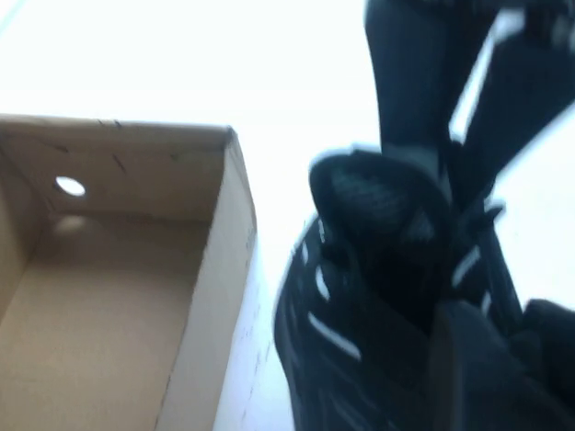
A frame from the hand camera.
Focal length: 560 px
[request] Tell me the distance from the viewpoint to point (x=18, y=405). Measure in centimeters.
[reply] 42.8 cm
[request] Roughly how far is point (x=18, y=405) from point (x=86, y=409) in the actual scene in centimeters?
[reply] 5.4 cm
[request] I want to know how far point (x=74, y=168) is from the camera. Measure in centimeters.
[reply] 47.0 cm
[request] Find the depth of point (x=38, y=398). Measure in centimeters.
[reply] 43.0 cm
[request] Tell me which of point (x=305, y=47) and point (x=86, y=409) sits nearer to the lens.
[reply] point (x=86, y=409)
